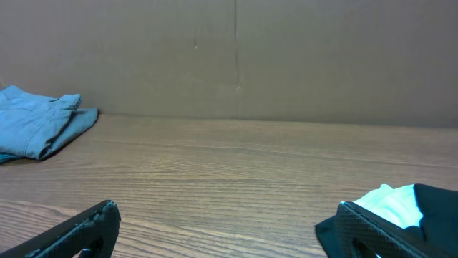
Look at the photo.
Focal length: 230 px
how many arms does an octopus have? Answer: An octopus has eight arms.
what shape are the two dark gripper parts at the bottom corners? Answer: They're long and narrow, angling in from the bottom edge.
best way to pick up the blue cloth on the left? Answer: pinch a raised fold, lift slowly
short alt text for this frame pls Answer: Folded cloths on a wood-grain table
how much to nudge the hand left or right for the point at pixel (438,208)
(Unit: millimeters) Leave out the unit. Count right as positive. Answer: 275
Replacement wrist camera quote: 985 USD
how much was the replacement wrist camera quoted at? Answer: It was quoted at 985 USD.
